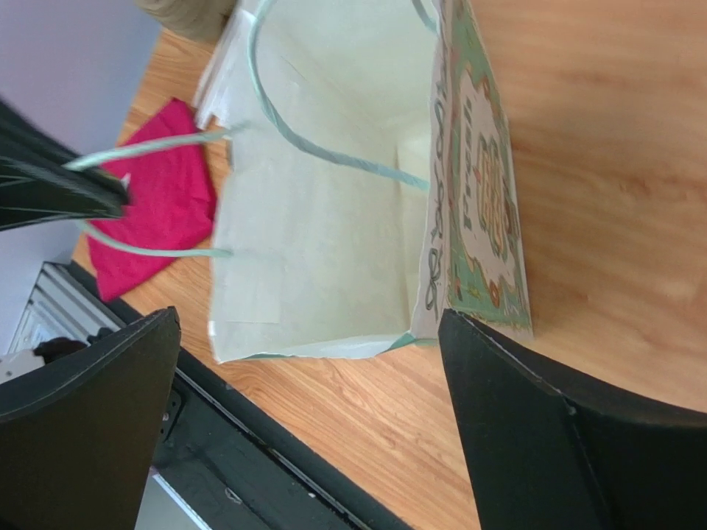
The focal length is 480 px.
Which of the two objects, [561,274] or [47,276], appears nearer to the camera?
[561,274]

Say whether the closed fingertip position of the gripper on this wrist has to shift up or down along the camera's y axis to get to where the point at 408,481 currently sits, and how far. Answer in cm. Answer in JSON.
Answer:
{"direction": "down", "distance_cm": 19.1}

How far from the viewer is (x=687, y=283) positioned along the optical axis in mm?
391

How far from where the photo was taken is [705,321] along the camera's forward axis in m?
0.38

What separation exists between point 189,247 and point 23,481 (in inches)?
22.79

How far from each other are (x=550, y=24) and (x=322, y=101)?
9.97 inches

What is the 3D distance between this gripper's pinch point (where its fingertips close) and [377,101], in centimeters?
31.4

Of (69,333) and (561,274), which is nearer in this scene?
(561,274)

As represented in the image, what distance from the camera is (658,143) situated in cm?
41.2

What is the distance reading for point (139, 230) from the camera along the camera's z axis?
0.65 metres

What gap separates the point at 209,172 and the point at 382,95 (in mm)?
311

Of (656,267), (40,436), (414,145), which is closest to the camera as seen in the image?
(40,436)

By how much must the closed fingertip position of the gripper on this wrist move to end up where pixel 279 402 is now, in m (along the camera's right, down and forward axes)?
(-0.070, 0.140, 0.387)

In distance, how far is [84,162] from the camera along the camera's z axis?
0.619 ft

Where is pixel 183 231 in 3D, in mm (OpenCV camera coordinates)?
(-227, -45, 611)

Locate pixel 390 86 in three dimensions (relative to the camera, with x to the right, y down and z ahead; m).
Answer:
(0.030, -0.149, 0.400)

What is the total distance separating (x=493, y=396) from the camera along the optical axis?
0.11 meters

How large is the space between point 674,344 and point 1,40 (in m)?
0.84

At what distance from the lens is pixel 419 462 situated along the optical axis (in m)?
0.46

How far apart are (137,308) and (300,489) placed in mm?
347

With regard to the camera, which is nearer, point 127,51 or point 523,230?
point 523,230

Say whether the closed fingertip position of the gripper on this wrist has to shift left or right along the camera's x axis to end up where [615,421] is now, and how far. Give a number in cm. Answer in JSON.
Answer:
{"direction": "right", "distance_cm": 4.9}

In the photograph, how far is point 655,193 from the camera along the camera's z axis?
16.08 inches

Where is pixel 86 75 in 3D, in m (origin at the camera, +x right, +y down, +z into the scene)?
(-0.418, -0.297, 0.701)

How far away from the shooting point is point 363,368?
497mm

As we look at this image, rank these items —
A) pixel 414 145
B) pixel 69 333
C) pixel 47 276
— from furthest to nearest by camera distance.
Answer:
pixel 47 276 → pixel 69 333 → pixel 414 145

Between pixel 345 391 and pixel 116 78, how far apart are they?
24.72 inches
